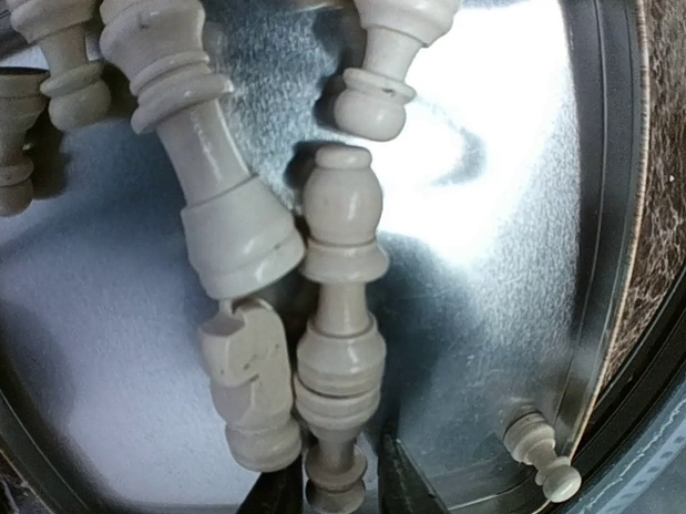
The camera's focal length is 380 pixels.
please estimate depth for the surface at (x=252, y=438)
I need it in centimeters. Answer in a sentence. The distance between the lens and the surface at (x=252, y=438) is 6.6 cm.
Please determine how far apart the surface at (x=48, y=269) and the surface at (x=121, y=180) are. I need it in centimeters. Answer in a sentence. The actual distance between the surface at (x=48, y=269) and the surface at (x=121, y=180) is close to 2.9 cm.
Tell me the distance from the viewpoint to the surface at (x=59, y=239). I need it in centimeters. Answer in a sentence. From the lens, the surface at (x=59, y=239) is about 6.3 cm away.
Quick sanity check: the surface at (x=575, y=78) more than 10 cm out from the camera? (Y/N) N
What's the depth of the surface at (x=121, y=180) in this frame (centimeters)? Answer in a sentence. The camera is separated from the surface at (x=121, y=180) by 6.1 cm.
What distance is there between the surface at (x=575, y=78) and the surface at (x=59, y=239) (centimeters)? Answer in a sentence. Between the surface at (x=575, y=78) and the surface at (x=59, y=239), the distance is 11.2 cm.
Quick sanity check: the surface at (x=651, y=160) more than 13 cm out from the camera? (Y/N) N
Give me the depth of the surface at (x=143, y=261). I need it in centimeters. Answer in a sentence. Seen from the camera, the surface at (x=143, y=261) lies at a depth of 6.8 cm.
